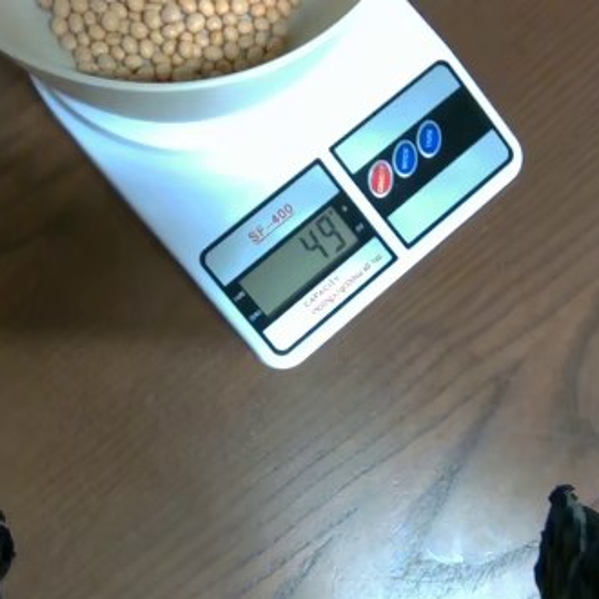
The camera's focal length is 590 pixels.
1. How should the TCP move vertically in its camera image, up or down, to point straight at the scale near column 300, row 193?
Options: up | down
up
2. If the gripper moves 0.29m in the direction it points, is it still short of the display near column 313, row 251, or not?
Options: Yes | No
No
3. Compared with the jaws, is the display near column 313, row 251 on the left or the right?
Options: left | right
right
